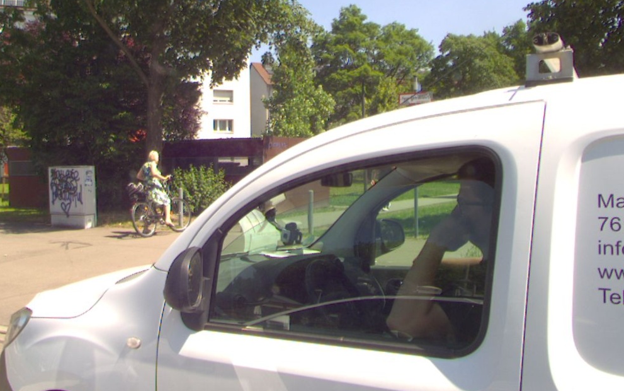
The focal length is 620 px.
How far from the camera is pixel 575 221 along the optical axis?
5.28 feet

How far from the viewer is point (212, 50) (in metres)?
15.0

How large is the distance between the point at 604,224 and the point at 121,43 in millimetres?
14999

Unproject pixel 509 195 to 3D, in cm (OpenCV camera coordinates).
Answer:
(58, 0, 195)

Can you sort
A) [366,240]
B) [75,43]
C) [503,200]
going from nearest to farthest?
[503,200] < [366,240] < [75,43]

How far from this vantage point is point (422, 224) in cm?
189

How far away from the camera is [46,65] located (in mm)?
14984

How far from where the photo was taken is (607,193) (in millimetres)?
1628

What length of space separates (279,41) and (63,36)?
6.35 m

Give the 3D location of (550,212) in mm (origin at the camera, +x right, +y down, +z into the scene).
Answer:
(565, 39, 1592)

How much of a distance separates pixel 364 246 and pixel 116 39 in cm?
1327

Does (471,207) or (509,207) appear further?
(471,207)

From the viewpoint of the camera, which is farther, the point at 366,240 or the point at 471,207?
the point at 366,240

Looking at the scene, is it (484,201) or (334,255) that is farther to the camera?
(334,255)

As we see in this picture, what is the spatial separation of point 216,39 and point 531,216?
48.9ft

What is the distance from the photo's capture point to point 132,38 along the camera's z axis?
15.1 metres

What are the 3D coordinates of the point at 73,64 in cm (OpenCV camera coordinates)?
(-602, -319, 1486)

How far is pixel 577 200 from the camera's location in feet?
5.37

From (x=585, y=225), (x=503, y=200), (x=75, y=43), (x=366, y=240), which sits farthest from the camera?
(x=75, y=43)

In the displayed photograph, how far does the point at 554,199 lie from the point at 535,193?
0.21 ft

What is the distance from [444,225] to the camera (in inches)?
73.0

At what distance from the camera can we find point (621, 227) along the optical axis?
155 centimetres

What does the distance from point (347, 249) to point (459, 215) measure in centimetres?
147
